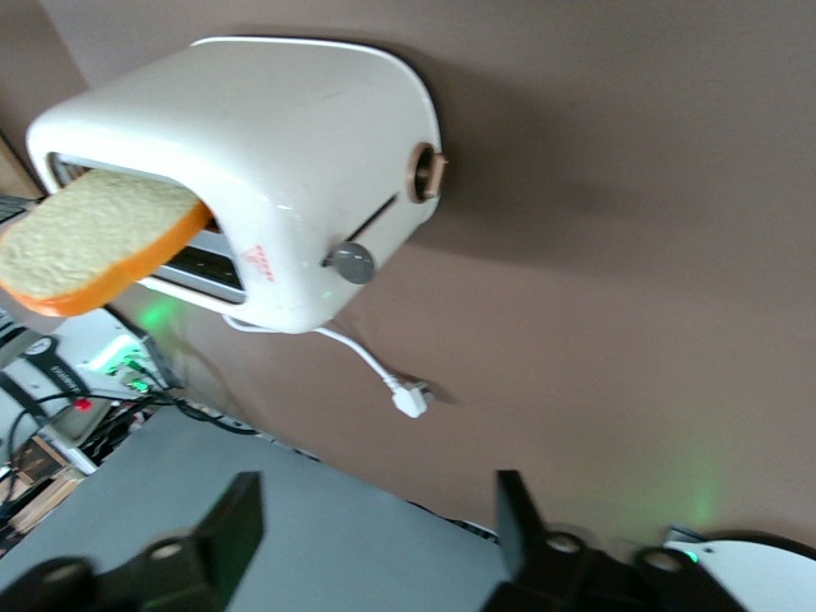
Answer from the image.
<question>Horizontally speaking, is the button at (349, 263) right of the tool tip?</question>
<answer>no</answer>
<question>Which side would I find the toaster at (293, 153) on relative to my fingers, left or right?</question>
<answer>left</answer>
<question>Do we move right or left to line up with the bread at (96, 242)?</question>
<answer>left</answer>
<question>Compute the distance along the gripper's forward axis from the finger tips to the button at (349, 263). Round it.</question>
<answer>approximately 4 inches</answer>
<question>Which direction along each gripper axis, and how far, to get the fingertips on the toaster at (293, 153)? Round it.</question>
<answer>2 inches to the left; 5 inches up; 4 inches forward</answer>
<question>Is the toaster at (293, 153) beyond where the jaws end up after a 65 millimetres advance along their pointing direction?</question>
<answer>yes</answer>
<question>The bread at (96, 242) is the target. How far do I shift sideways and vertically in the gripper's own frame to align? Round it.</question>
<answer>6 inches to the left; 3 inches up</answer>
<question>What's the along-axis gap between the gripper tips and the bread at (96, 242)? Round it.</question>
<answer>approximately 4 inches</answer>
